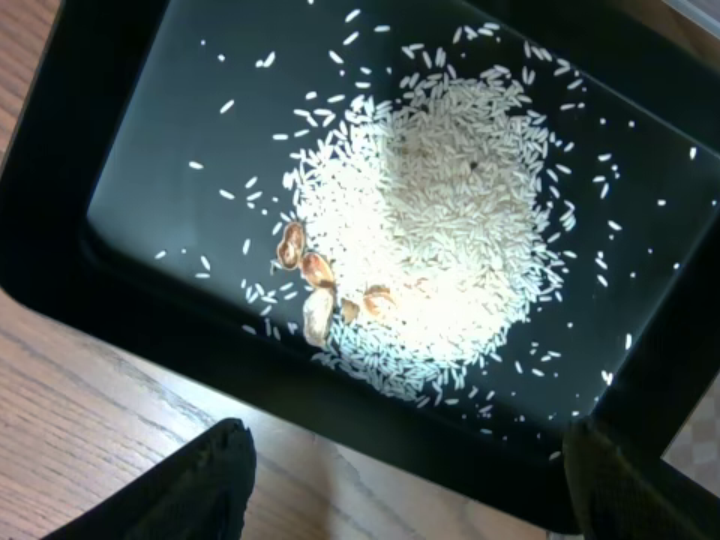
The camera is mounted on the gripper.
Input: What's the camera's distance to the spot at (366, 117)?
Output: 20.2 centimeters from the camera.
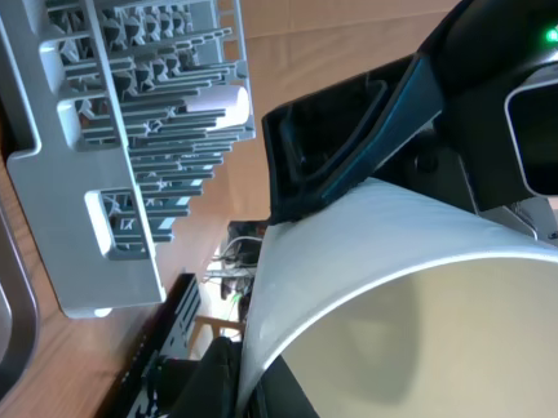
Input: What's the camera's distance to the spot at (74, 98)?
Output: 28.0 centimeters from the camera.
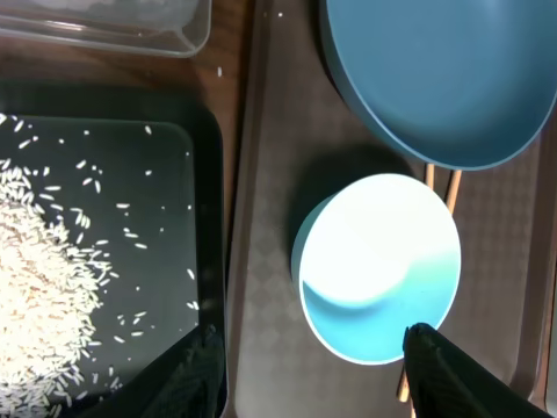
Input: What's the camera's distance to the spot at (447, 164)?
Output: 23.2 centimeters from the camera.
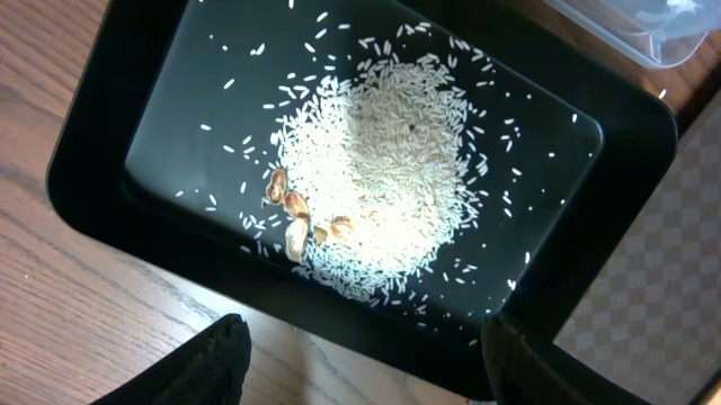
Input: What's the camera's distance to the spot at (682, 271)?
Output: 24.2 centimeters from the camera.
